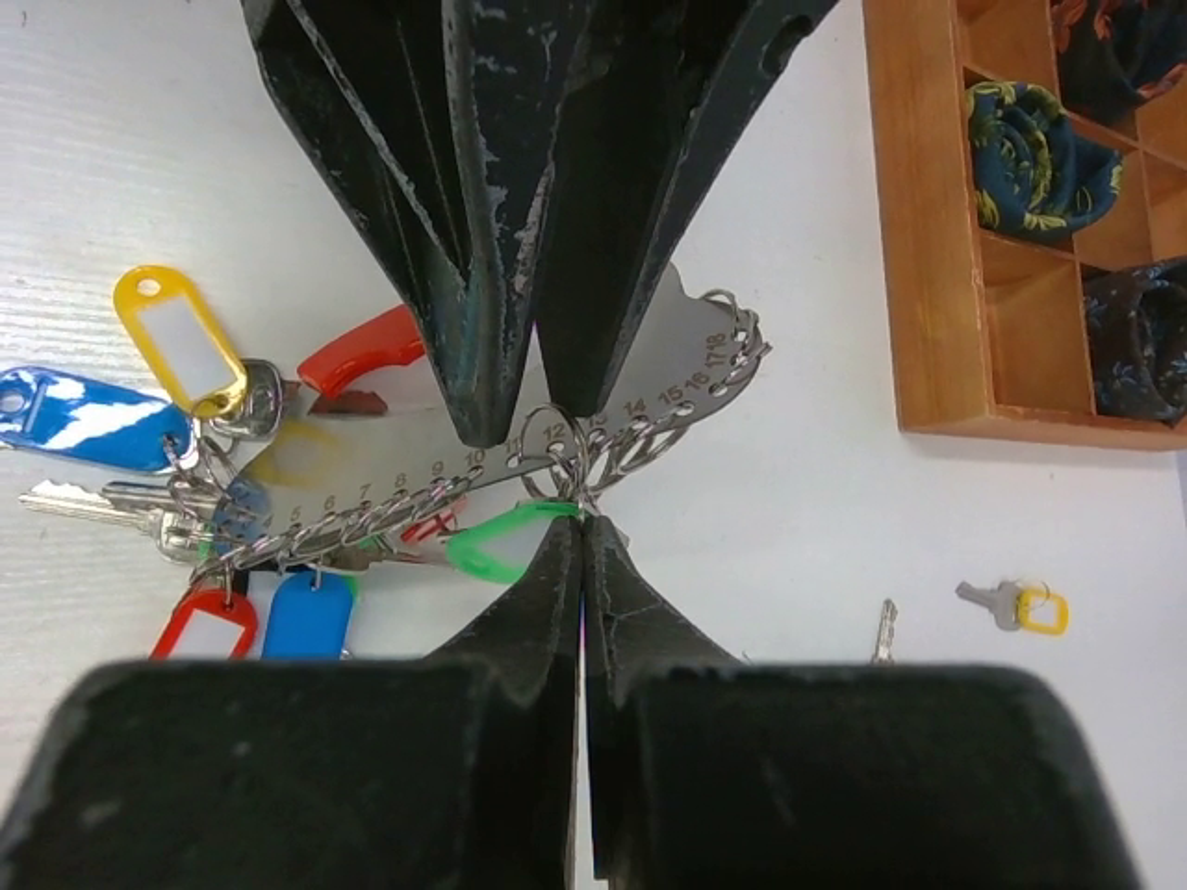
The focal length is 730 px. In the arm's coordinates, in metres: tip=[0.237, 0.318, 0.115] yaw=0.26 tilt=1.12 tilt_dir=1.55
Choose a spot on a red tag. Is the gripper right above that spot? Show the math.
Red tag: pixel (212, 625)
Spot straight below the gripper: (443, 540)
Offset right in the picture ≈ -0.062 m
Offset up in the picture ≈ -0.025 m
Picture right, in the arm's axes = (cos(yaw), sin(yaw)) = (cos(0.26), sin(0.26)) = (0.966, 0.257)
Picture up, in the arm's axes = (-sin(yaw), cos(yaw)) = (-0.257, 0.966)
Move = offset right × picture right + offset up × picture up = -0.062 × (0.966, 0.257) + (-0.025) × (-0.257, 0.966) = (-0.053, -0.040) m
Goal = tip + move = (0.237, 0.318) + (-0.053, -0.040) = (0.184, 0.278) m
Distance to move = √((-0.053)² + (-0.040)²) = 0.066 m
Lined up (within 0.02 m)? 0.066 ≥ 0.02, so no
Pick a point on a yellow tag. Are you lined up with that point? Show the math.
Yellow tag: pixel (162, 310)
Spot straight below the gripper: (443, 540)
Offset right in the picture ≈ -0.082 m
Offset up in the picture ≈ 0.064 m
Picture right, in the arm's axes = (cos(yaw), sin(yaw)) = (cos(0.26), sin(0.26)) = (0.966, 0.257)
Picture up, in the arm's axes = (-sin(yaw), cos(yaw)) = (-0.257, 0.966)
Move = offset right × picture right + offset up × picture up = -0.082 × (0.966, 0.257) + 0.064 × (-0.257, 0.966) = (-0.096, 0.041) m
Goal = tip + move = (0.237, 0.318) + (-0.096, 0.041) = (0.141, 0.359) m
Distance to move = √((-0.096)² + 0.041²) = 0.104 m
Lined up (within 0.02 m)? 0.104 ≥ 0.02, so no
